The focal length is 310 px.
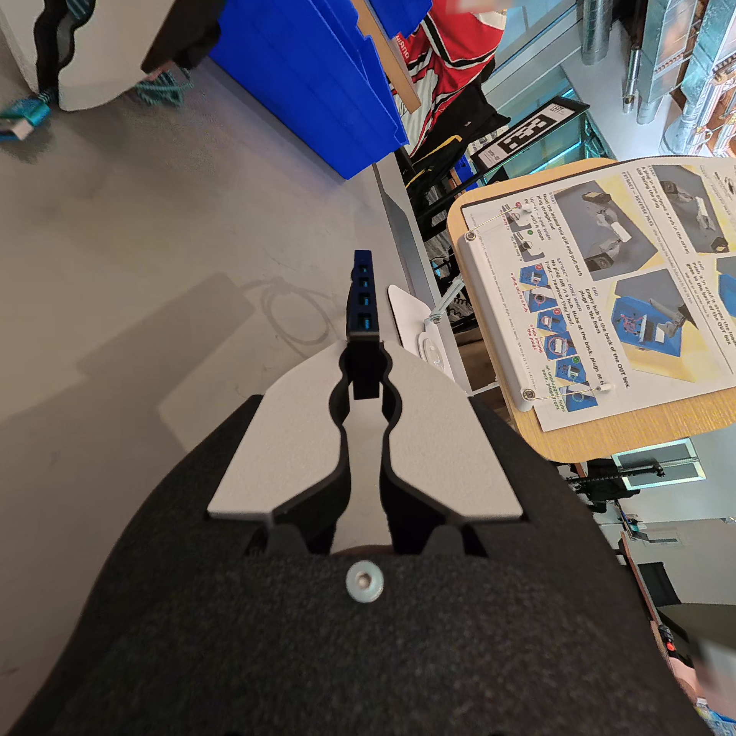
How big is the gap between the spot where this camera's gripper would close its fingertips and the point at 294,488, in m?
0.09

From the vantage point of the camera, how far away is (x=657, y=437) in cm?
31.2

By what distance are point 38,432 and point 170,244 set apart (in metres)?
0.13

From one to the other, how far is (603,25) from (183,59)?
6715mm

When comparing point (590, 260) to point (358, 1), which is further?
point (358, 1)

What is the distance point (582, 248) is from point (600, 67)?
6.82m

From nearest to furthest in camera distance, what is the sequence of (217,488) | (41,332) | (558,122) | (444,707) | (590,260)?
(444,707), (217,488), (41,332), (590,260), (558,122)

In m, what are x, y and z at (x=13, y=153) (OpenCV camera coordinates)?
(-0.167, -0.101, 0.145)

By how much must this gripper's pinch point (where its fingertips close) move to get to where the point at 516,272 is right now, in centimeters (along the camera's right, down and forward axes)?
(17.4, -10.1, 21.7)

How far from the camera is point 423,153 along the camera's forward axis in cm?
138.2

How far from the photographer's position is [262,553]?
0.06m

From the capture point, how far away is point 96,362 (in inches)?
5.66

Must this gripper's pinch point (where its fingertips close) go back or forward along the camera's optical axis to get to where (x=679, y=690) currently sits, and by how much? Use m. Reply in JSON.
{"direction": "back", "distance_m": 0.101}

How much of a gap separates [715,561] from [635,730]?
708.8cm

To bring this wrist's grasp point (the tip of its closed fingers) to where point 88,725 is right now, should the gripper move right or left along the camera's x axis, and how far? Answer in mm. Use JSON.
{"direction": "left", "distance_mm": 32}

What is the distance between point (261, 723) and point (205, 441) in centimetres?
5.6

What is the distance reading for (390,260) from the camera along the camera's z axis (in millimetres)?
512

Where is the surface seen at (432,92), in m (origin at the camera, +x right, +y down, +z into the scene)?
(0.227, -0.974, 1.093)

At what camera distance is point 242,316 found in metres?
0.22

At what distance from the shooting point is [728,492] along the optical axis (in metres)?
4.35

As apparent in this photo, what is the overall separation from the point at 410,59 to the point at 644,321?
1.17 m

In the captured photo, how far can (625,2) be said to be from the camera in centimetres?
411.4

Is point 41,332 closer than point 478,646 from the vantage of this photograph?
No

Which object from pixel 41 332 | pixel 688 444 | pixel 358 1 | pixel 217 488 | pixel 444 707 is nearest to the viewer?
pixel 444 707

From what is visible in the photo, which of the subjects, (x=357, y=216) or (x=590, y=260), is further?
(x=357, y=216)

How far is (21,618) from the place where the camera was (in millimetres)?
103

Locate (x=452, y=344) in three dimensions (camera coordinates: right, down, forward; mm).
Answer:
(175, -50, 641)
